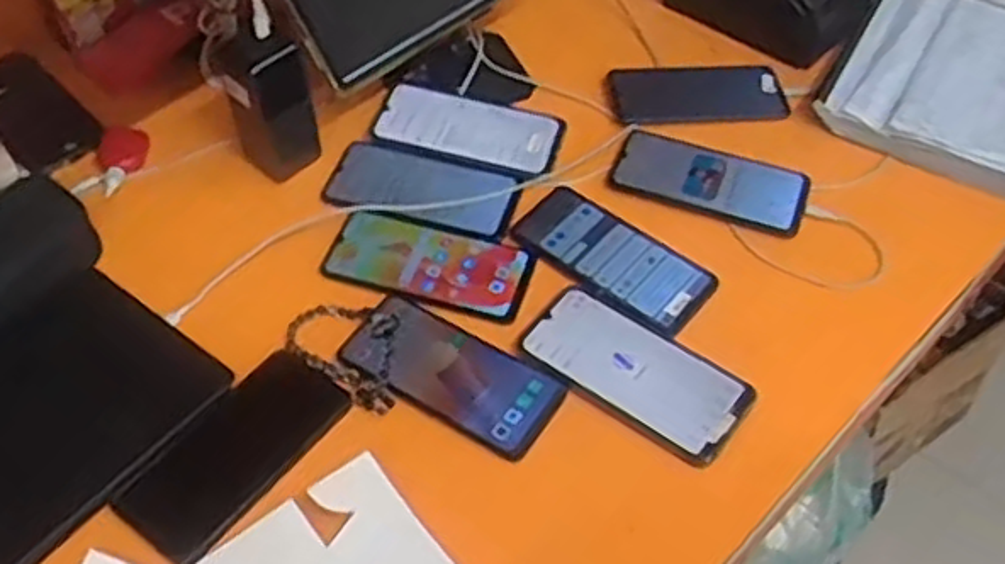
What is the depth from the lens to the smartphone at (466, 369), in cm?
71.9
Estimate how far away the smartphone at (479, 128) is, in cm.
88.3
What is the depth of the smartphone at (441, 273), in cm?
77.4
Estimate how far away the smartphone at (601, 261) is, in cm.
78.2
